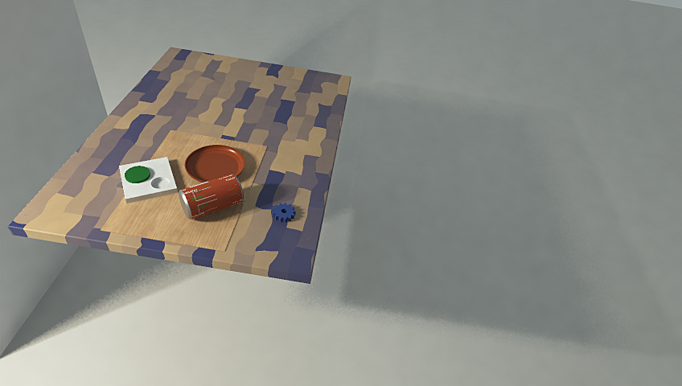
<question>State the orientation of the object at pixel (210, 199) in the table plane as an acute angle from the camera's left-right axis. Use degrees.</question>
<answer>Approx. 34 deg.</answer>
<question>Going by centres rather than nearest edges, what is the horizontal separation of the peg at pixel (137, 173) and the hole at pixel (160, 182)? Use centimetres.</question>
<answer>Approx. 5.7 cm.</answer>
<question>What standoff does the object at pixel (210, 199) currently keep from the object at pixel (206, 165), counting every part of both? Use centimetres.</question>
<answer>Approx. 1.9 cm.</answer>
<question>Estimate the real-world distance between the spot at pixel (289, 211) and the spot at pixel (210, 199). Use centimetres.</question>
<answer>Approx. 17.2 cm.</answer>
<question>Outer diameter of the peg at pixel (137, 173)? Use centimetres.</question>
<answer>Approx. 5.3 cm.</answer>
